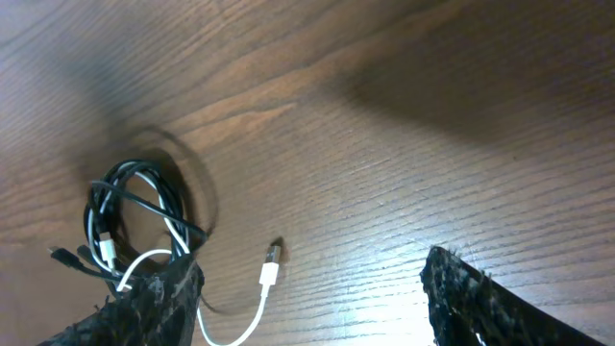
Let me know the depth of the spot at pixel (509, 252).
That's 16.9 centimeters.

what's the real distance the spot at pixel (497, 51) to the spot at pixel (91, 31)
Close to 34.0 centimeters.

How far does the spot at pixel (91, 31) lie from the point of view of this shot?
Looks like 29.5 centimeters.

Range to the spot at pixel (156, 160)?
26.9 centimeters, roughly.

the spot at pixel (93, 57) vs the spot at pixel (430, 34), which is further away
Farther: the spot at pixel (93, 57)

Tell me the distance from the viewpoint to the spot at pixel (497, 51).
Its depth is about 16.6 centimeters.

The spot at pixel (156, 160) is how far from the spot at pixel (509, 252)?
The distance is about 26.6 centimeters.

